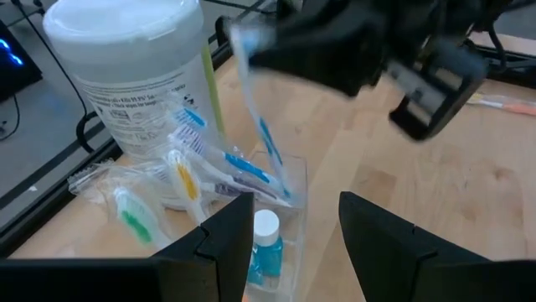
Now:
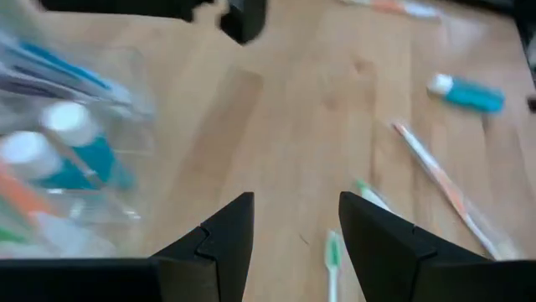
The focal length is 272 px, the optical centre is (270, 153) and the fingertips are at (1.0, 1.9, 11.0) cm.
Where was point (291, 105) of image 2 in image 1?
[425, 210]
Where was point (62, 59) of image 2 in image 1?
[252, 165]
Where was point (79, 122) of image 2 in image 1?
[274, 230]
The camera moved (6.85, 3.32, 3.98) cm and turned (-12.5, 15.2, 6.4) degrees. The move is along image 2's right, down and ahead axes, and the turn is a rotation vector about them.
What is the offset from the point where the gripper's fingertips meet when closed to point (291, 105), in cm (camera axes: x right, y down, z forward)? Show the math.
Same point in image 1: (425, 210)
Lens distortion: small
With the camera's turn undone = (425, 210) rotated by (12.5, -15.2, -6.4) degrees = (340, 135)
Parallax in x = 340 - 291 = 49 px
Pixels from centre = 340 - 270 = 70 px
Depth = (focal length · move right - pixels from centre · move ahead) / parallax = (272 · 6.85 - 70 · 3.98) / 49 = (1863.2 - 278.6) / 49 = 1584.6 / 49 = 32.3 cm
Right of the camera = (x - centre x) · depth / focal length = (291 - 270) · 32.3 / 272 = 2.5 cm
Down from the camera = (y - centre y) · depth / focal length = (105 - 153) · 32.3 / 272 = -5.7 cm
Offset = (right, down, depth) - fingertips = (2.5, -5.7, 32.3) - (1.0, 1.9, 11.0) = (1.5, -7.6, 21.3) cm
Is that point where the fingertips would close? no
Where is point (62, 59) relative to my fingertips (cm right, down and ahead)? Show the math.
Same point in image 1: (252, 165)
Lens distortion: small
With the camera's turn undone = (252, 165) rotated by (12.5, -15.2, -6.4) degrees = (174, 110)
Parallax in x = 174 - 62 = 112 px
Pixels from centre = 174 - 270 = -96 px
Depth = (focal length · move right - pixels from centre · move ahead) / parallax = (272 · 6.85 - (-96) · 3.98) / 112 = (1863.2 - (-382.08)) / 112 = 2245.28 / 112 = 20.0 cm
Right of the camera ≈ -15.5 cm
Down from the camera ≈ -7.0 cm
Offset = (right, down, depth) - fingertips = (-15.5, -7.0, 20.0) - (1.0, 1.9, 11.0) = (-16.5, -8.9, 9.0) cm
Is that point where the fingertips would close? no
